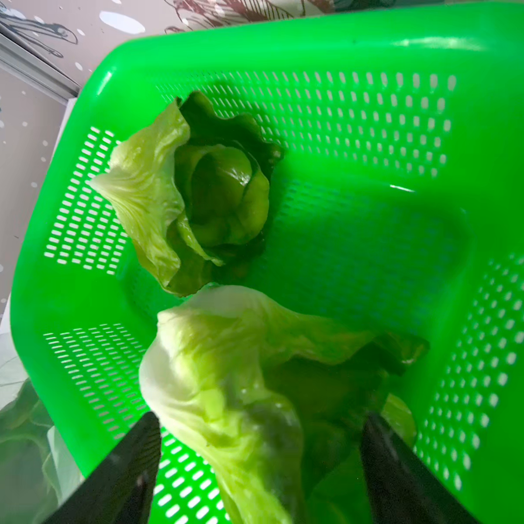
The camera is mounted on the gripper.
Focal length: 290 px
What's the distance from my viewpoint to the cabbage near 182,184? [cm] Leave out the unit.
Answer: 17.9
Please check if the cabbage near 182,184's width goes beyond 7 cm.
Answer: yes
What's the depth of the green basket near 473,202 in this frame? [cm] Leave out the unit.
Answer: 16.3
